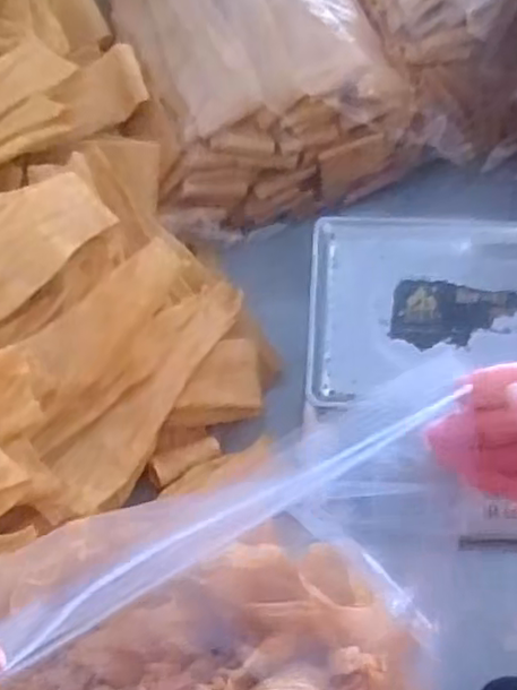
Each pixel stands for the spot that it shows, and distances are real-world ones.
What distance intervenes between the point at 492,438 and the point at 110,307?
1.594ft

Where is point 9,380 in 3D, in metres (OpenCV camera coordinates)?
(-0.216, 0.033, 0.649)

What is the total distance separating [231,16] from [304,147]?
0.559ft

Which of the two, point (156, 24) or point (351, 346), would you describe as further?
point (156, 24)

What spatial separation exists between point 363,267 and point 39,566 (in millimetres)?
534

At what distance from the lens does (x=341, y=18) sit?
0.910m

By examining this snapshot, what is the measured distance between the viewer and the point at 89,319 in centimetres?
72.4

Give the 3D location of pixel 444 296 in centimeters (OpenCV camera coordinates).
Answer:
(20.0, -4.9, 79.6)

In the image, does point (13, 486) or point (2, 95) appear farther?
point (2, 95)

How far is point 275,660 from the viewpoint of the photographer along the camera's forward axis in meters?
0.380

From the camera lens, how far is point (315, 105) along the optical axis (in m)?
0.869

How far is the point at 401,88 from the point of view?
0.884m

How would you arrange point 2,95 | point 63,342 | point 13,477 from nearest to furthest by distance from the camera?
point 13,477 → point 63,342 → point 2,95

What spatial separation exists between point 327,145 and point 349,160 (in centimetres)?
4.0

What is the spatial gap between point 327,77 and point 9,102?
34.8 cm

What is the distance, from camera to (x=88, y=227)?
2.462 ft

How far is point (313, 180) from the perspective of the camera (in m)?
0.945

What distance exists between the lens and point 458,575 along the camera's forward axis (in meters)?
0.742

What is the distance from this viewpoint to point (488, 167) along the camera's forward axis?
986 mm

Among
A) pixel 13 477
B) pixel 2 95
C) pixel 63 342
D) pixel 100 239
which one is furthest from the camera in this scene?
pixel 2 95

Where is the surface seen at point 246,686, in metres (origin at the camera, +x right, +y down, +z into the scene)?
(-0.007, 0.182, 0.370)

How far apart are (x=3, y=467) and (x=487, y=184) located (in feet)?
2.353
